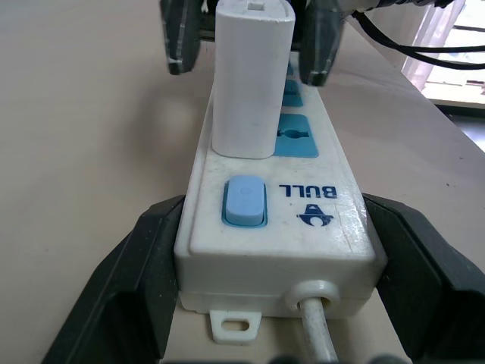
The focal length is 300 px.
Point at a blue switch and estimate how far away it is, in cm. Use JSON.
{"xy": [244, 202], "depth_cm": 8.9}
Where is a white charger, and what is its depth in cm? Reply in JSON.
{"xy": [250, 84], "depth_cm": 9.2}
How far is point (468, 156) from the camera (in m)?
0.195
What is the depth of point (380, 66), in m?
0.303
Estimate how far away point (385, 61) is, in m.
0.314
